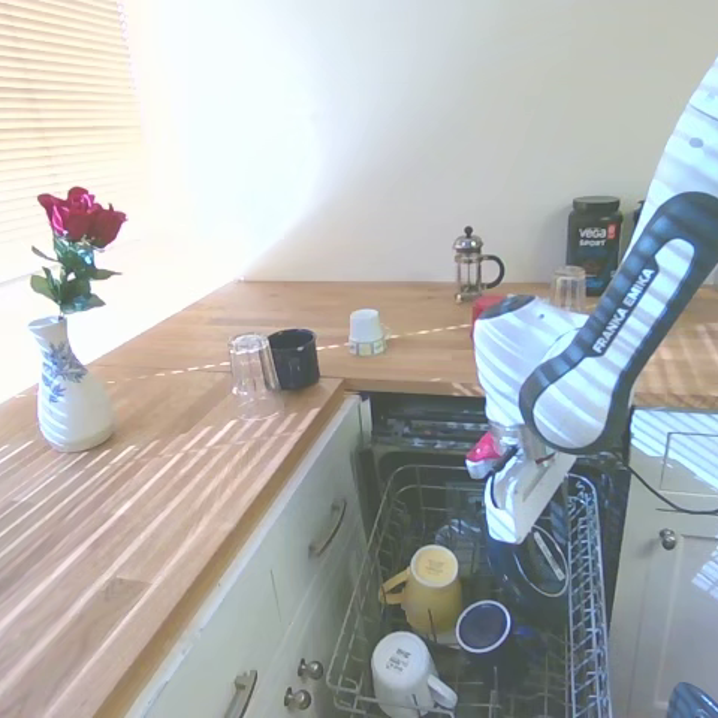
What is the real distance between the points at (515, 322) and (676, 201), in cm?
20.5
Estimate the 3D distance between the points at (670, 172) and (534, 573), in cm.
48.9
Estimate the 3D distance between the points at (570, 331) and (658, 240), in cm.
16.5
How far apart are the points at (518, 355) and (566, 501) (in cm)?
26.0
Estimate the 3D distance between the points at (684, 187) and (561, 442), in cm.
23.9
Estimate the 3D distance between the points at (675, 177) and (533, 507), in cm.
38.8
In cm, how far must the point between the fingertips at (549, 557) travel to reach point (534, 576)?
4.8
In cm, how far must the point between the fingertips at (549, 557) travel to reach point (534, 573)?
5.1
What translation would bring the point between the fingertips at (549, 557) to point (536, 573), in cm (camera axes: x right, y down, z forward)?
-2.9, 0.6, -4.2
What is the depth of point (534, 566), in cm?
72.3
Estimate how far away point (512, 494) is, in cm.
65.0
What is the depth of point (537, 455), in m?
0.676
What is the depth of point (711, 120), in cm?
46.9
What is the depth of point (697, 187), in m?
0.466
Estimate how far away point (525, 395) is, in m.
0.562
